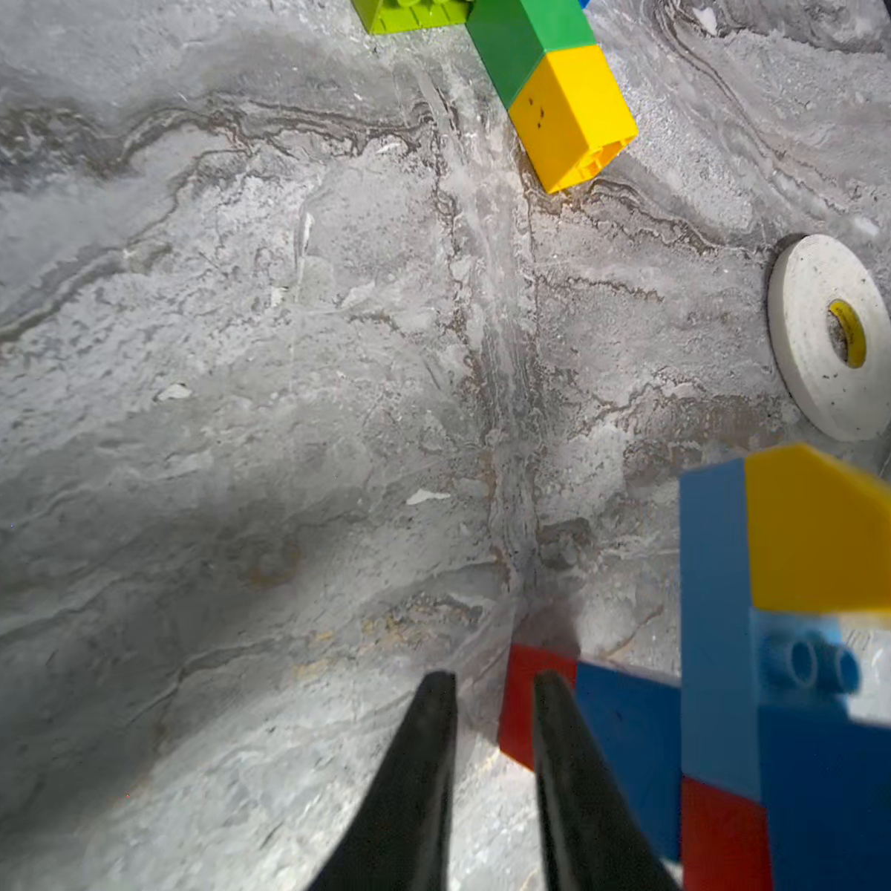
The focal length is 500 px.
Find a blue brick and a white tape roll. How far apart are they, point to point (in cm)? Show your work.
Blue brick: at (759, 660), depth ≈ 9.2 cm
White tape roll: at (824, 286), depth ≈ 30.2 cm
Difference across the image ≈ 19.0 cm
Depth difference = 30.2 - 9.2 = 21.0 cm
Total distance = √(difference across the image² + depth difference²) = √(19.0² + 21.0²) = 28.3 cm
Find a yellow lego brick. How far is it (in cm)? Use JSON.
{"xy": [849, 549], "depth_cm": 8.4}
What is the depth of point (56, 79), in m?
0.143
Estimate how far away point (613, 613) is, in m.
0.201
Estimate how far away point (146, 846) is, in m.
0.123
